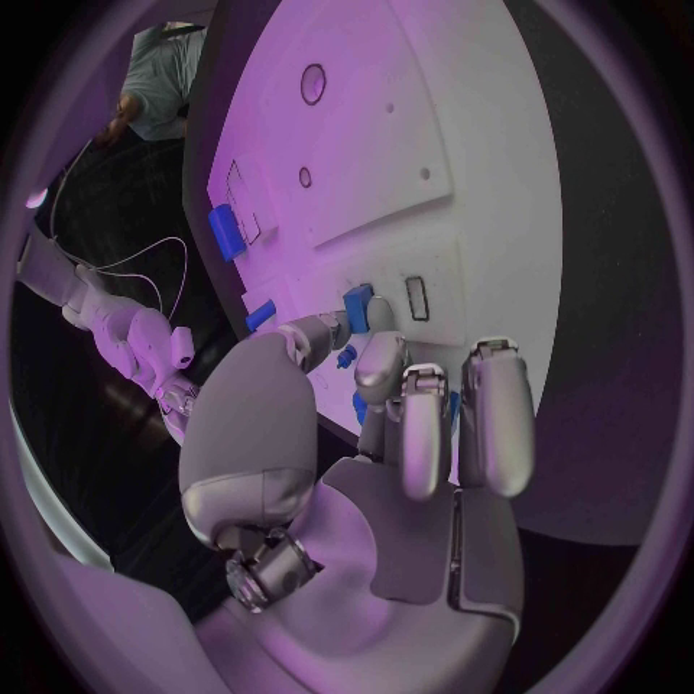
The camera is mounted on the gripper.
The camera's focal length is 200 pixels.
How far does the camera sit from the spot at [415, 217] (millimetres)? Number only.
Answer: 94
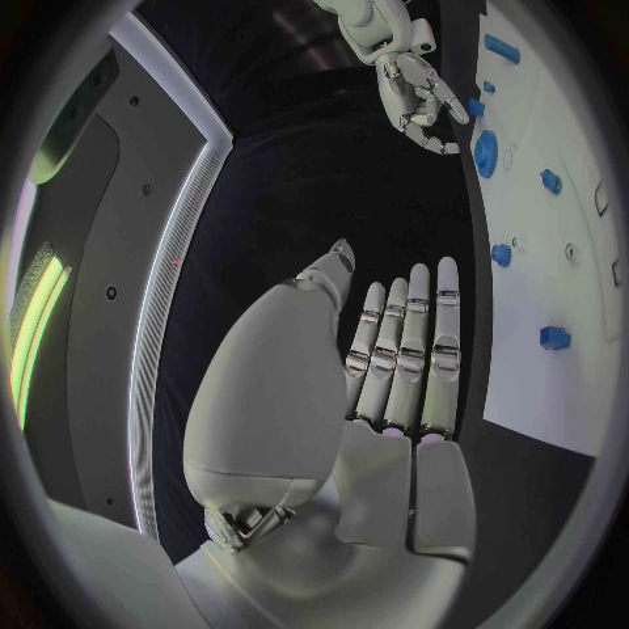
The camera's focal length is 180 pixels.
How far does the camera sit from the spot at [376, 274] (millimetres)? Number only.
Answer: 571
